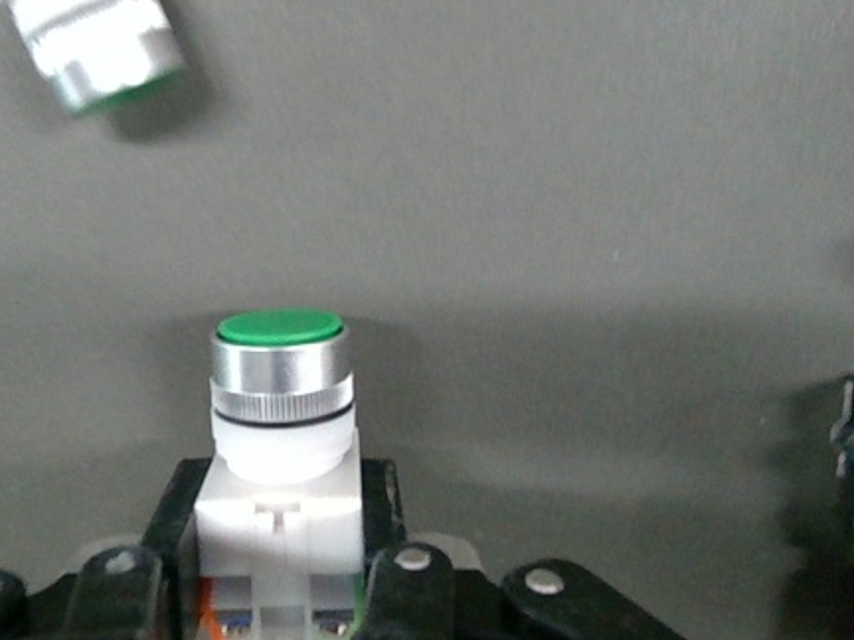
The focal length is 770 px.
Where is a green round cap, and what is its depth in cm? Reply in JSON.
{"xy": [271, 328], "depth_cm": 15.1}
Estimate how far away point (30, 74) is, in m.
0.169
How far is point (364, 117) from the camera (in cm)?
17.0
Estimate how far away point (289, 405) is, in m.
0.143
